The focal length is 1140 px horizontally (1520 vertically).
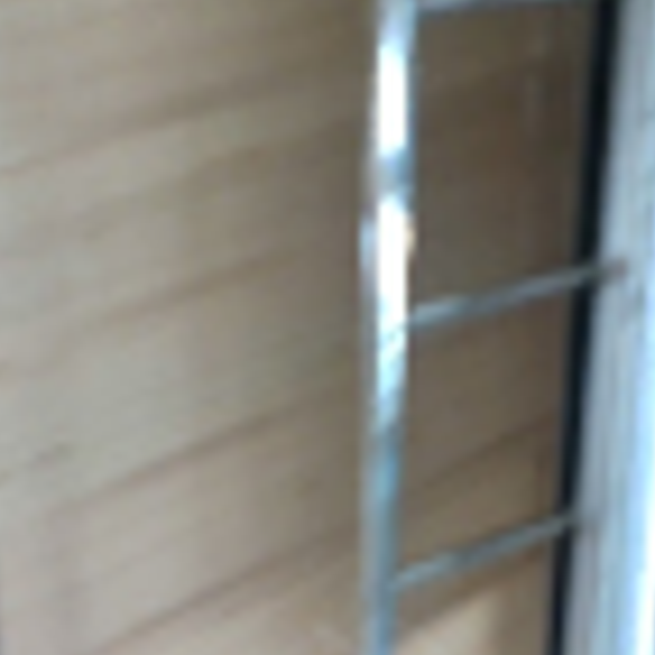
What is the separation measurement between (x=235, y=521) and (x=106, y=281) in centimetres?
4.9

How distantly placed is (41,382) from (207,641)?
0.06m

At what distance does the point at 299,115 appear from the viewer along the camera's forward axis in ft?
0.68

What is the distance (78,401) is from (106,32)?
0.05m

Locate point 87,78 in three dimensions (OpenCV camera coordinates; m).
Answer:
(-0.038, -0.030, 0.184)

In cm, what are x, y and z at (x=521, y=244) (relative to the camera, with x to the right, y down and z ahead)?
(4.1, -1.3, 24.2)

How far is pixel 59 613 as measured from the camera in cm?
20.5

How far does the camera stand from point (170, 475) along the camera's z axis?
211mm

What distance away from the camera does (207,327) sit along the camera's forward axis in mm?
207

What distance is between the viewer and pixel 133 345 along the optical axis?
7.86 inches

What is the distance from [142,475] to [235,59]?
58 millimetres

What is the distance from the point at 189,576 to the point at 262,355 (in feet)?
0.12

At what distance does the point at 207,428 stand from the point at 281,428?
0.055 feet

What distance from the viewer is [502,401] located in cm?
25.2

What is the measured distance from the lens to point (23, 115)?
0.18 meters

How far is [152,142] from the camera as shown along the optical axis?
0.19 meters

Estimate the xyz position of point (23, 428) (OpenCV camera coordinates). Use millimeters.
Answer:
(-52, 13, 192)

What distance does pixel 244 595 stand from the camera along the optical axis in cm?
22.8
